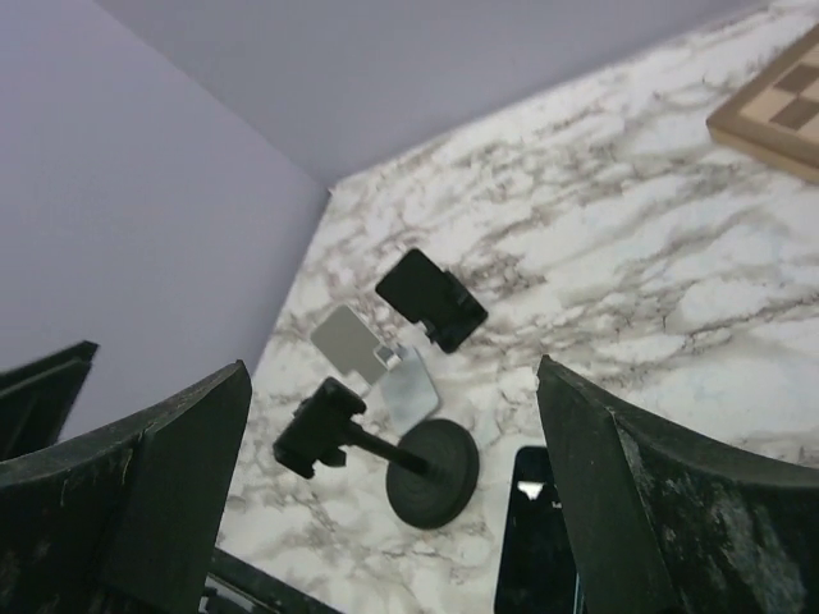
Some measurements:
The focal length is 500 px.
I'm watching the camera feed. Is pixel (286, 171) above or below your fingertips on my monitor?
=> Above
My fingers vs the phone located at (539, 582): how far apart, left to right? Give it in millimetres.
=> Right 107 millimetres
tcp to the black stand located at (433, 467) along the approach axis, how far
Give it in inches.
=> 4.8 inches
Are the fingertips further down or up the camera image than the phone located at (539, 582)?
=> Up
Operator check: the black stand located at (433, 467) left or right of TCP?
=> Right
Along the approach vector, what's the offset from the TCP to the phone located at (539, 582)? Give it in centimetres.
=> 0.7 centimetres
